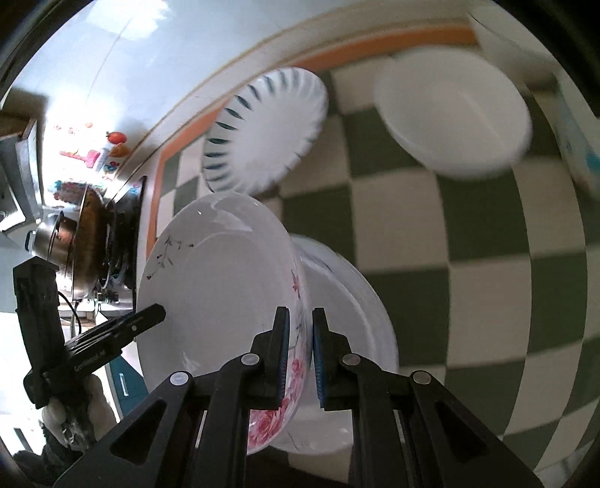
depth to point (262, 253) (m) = 0.16
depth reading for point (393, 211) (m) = 0.18
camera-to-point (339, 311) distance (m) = 0.16
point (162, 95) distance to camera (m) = 0.30
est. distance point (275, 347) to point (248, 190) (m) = 0.20
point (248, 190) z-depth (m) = 0.25
